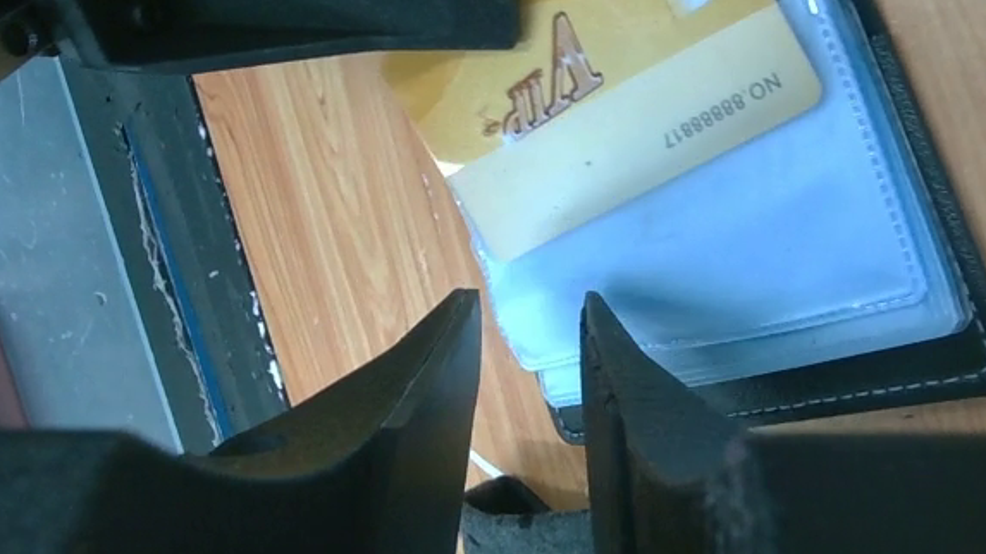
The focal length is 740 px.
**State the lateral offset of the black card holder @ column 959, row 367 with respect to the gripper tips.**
70 millimeters to the right

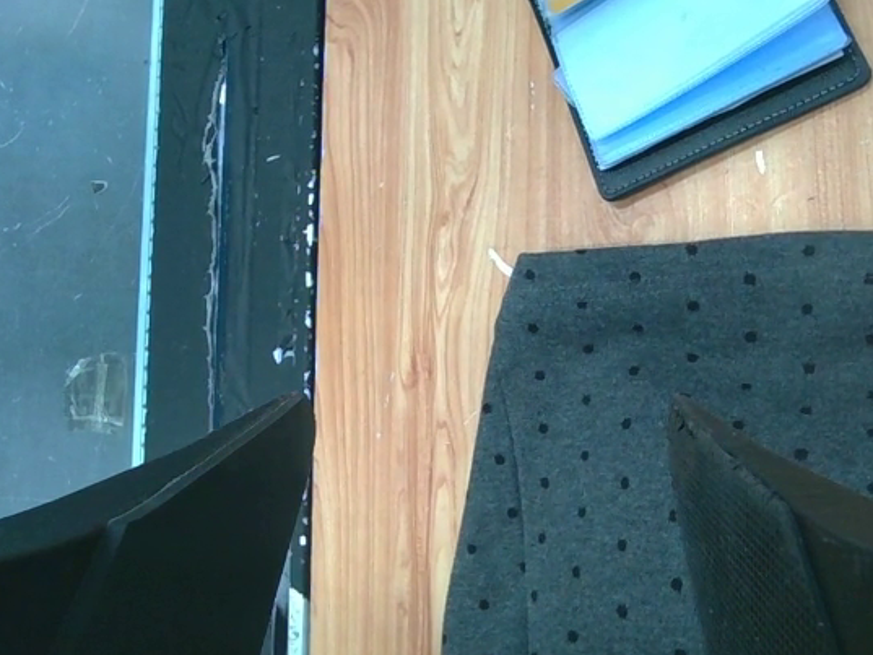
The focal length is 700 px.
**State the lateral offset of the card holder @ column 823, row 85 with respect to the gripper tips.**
117 millimeters to the right

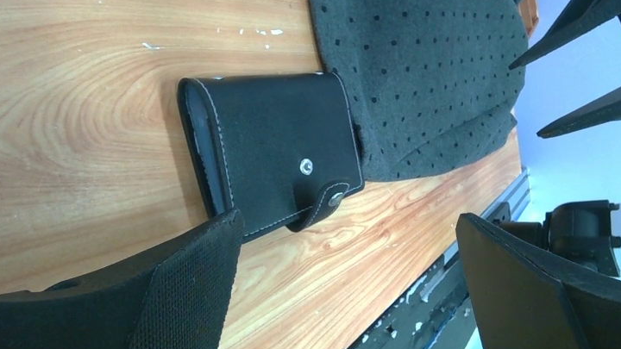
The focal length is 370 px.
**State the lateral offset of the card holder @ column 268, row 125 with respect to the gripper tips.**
42 millimeters to the left

